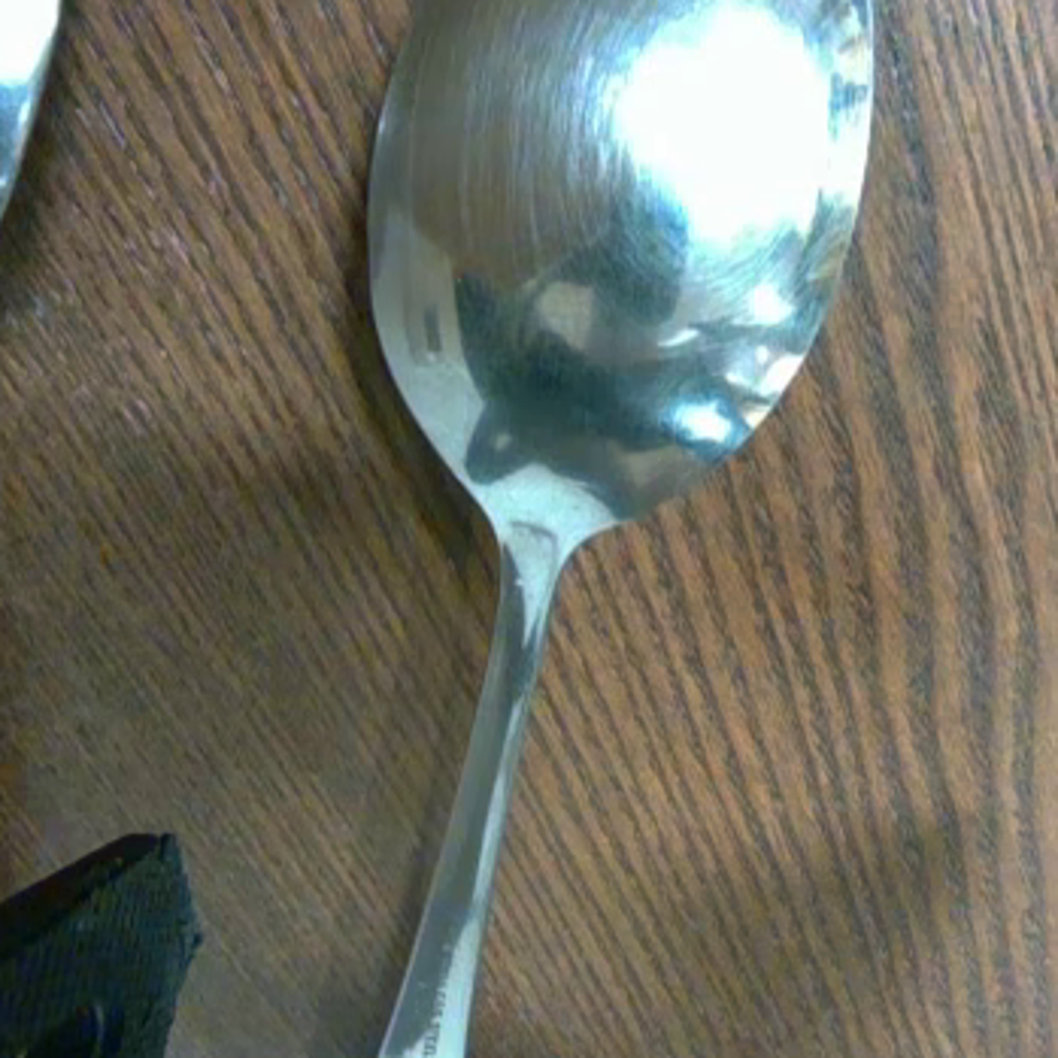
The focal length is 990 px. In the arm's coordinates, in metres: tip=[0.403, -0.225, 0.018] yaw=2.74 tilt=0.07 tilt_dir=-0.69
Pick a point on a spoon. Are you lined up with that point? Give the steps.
Spoon: at (613, 195)
Spot straight below the gripper: (663, 739)
Gap right in the image ≈ -0.005 m
Gap up in the image ≈ 0.062 m
Image right, in the arm's axes = (cos(yaw), sin(yaw)) = (cos(2.74), sin(2.74)) = (-0.920, 0.391)
Image up, in the arm's axes = (-sin(yaw), cos(yaw)) = (-0.391, -0.920)
Move = gap right × image right + gap up × image up = -0.005 × (-0.920, 0.391) + 0.062 × (-0.391, -0.920) = (-0.020, -0.059) m
Goal = tip + move = (0.403, -0.225) + (-0.020, -0.059) = (0.383, -0.284) m
Length of the move = √((-0.020)² + (-0.059)²) = 0.062 m
Lined up (within 0.02 m)? 0.062 ≥ 0.02, so no
